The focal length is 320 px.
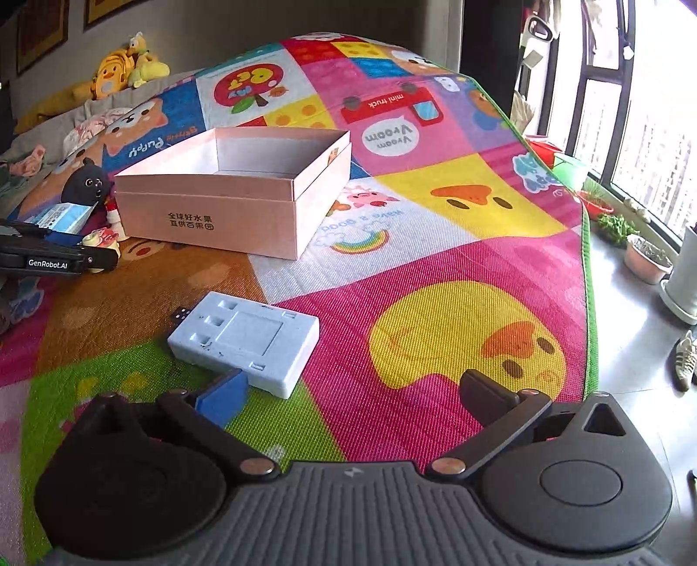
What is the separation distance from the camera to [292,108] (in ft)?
1.487

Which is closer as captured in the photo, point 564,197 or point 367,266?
point 367,266

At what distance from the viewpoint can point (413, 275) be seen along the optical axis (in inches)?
9.41

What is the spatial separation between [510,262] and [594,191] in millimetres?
2526

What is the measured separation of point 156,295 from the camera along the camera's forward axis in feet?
0.699

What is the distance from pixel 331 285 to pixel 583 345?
0.622 feet

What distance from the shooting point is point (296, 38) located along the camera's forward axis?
0.555 metres

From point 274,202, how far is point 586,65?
334.9 centimetres

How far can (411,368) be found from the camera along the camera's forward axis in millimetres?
175

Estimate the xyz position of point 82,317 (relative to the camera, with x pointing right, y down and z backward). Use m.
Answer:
(-0.213, 0.019, -0.189)

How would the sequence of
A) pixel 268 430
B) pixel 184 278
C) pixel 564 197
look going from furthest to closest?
pixel 564 197
pixel 184 278
pixel 268 430

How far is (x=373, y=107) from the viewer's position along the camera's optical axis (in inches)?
17.90

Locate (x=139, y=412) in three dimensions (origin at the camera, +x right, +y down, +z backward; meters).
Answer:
(-0.059, 0.033, -0.071)

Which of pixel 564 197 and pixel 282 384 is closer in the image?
pixel 282 384

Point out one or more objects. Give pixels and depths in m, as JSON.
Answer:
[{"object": "box", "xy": [209, 217], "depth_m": 0.239}, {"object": "USB plug", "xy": [248, 343], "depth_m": 0.161}]

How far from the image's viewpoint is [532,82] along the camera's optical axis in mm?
2599

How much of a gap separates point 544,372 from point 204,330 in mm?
202

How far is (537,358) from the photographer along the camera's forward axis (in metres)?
0.179
